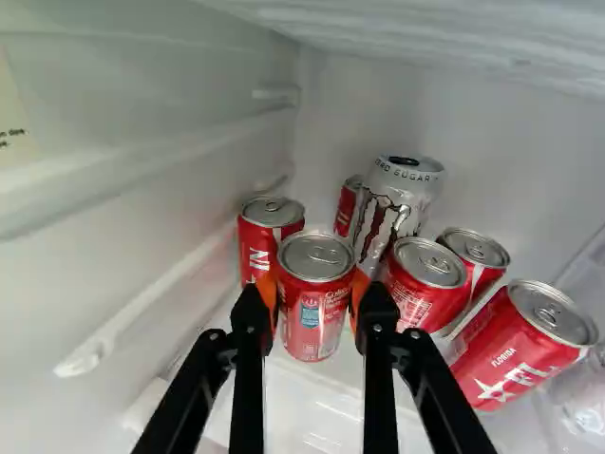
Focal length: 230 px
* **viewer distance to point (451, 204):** 272 millimeters
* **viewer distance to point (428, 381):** 94 millimeters
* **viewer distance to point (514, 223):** 256 millimeters
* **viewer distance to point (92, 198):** 102 millimeters
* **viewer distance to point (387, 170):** 172 millimeters
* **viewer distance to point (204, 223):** 175 millimeters
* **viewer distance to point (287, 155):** 285 millimeters
